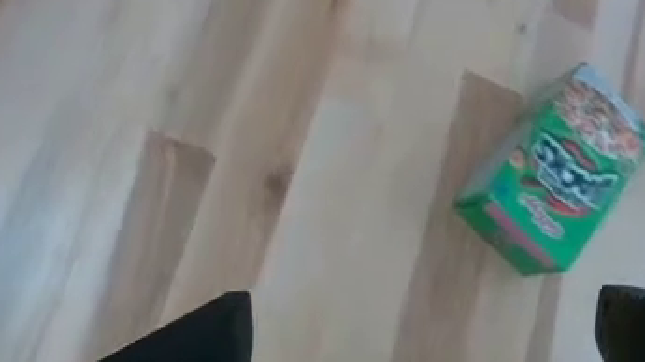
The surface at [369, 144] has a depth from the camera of 15 in.
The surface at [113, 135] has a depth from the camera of 13 in.
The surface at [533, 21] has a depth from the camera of 17 in.
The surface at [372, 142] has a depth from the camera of 15 in.
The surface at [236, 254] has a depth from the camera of 13 in.
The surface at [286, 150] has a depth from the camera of 14 in.
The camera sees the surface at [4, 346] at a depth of 12 in.
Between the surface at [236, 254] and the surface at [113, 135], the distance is 4 in.
